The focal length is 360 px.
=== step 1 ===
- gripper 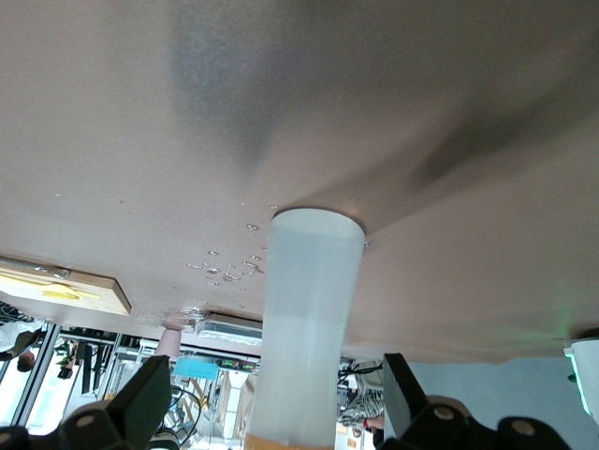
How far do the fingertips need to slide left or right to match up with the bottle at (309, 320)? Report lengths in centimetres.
1.6 cm right
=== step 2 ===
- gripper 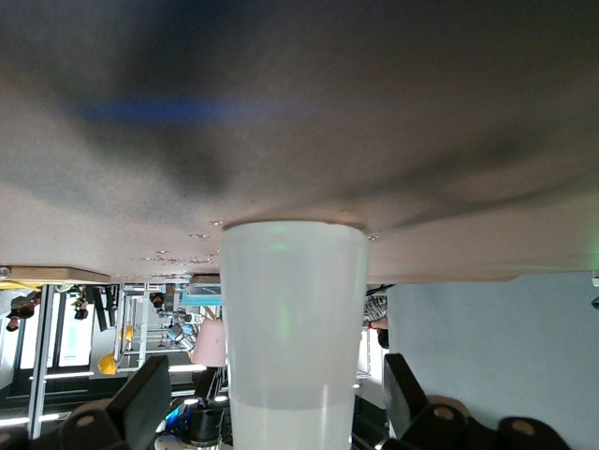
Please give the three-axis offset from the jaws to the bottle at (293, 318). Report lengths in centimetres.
0.7 cm right, then 2.5 cm up, then 1.7 cm back
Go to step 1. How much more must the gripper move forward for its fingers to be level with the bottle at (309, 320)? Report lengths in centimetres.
~5.8 cm
